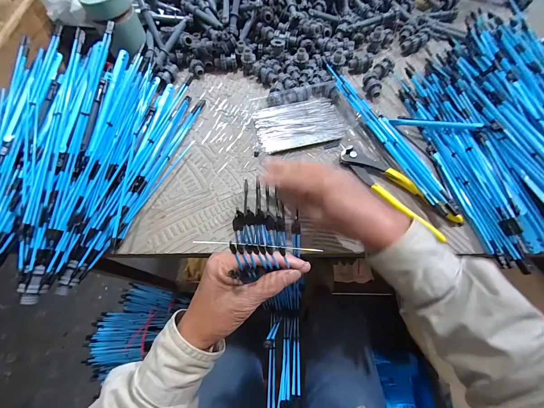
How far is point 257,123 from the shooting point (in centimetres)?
40.7

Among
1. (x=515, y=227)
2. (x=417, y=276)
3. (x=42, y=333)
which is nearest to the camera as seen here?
(x=417, y=276)

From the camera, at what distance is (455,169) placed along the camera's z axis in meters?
0.350

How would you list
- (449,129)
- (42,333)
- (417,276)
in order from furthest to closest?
(42,333) → (449,129) → (417,276)

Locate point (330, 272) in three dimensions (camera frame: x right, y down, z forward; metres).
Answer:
(0.194, 0.226, 0.869)

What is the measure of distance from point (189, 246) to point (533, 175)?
1.372 feet

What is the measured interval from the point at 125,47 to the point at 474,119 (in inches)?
20.78

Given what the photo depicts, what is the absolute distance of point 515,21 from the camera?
39.5cm

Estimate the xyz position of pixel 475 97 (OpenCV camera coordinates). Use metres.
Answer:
(0.283, -0.149, 0.364)

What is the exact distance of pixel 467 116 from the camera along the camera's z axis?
0.364m

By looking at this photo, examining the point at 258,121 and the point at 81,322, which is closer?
the point at 258,121

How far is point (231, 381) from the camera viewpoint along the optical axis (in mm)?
452

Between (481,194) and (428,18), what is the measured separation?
0.361 m

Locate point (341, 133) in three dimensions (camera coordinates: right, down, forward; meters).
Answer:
(0.105, -0.106, 0.393)

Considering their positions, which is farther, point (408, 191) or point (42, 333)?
point (42, 333)

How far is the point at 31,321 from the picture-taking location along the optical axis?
0.966m

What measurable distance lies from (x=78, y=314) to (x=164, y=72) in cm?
102.4

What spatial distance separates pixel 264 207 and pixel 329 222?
0.107m

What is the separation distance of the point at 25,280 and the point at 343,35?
0.561 m

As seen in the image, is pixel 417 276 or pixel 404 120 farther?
pixel 404 120

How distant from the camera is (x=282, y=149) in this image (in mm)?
386

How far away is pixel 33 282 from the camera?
261 mm

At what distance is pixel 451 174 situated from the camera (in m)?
0.350
